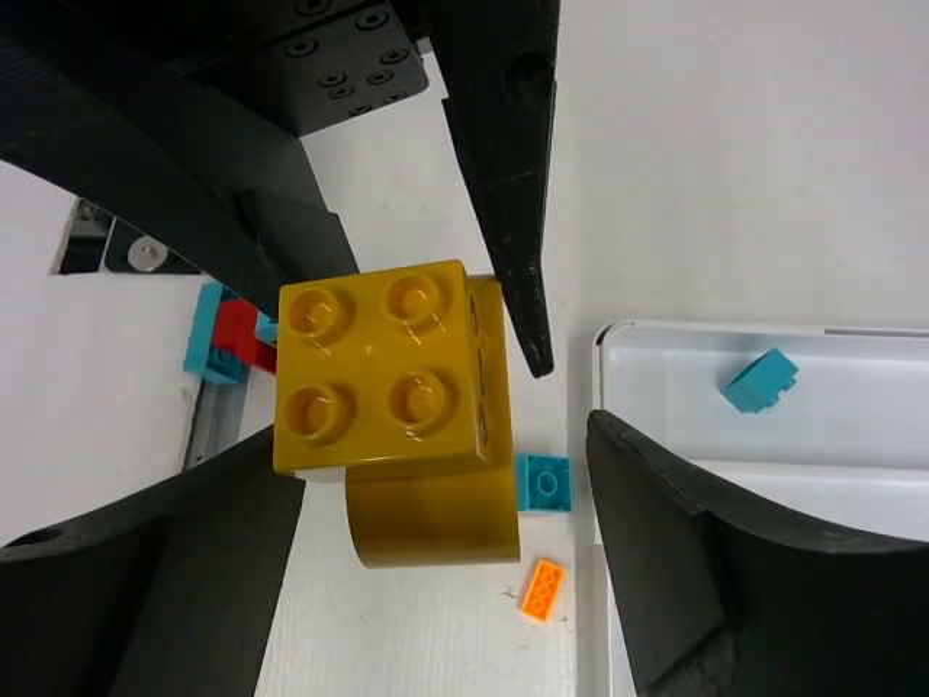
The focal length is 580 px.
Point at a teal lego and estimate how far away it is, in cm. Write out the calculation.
Position in the image: (759, 381)
Endpoints: (735, 407), (789, 360)
Span in pixels = √((789 − 735)² + (407 − 360)²) = 72 px
True span ≈ 4.2 cm
Depth = focal length × true span / span in pixels = 580 × 4.2 / 72 = 33.8 cm
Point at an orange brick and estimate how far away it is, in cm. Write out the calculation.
Position in the image: (545, 588)
Endpoints: (532, 616), (553, 563)
Span in pixels = √((553 − 532)² + (616 − 563)²) = 57 px
True span ≈ 3.2 cm
Depth = focal length × true span / span in pixels = 580 × 3.2 / 57 = 32.6 cm
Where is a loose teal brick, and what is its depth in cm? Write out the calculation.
Position in the image: (542, 481)
Endpoints: (543, 455), (543, 510)
Span in pixels = 510 − 455 = 55 px
True span ≈ 3.1 cm
Depth = focal length × true span / span in pixels = 580 × 3.1 / 55 = 32.7 cm
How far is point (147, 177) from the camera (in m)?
0.09
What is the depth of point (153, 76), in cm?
9.4
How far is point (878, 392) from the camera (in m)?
0.37
